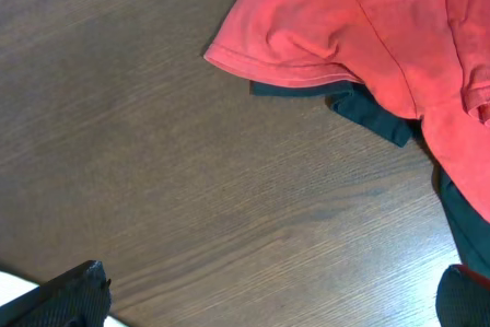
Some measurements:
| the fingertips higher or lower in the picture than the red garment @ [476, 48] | Lower. |
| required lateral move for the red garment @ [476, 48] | Right. |
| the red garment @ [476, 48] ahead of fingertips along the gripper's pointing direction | 266 mm. |
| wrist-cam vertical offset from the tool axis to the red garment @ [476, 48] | Up: 23 mm. |
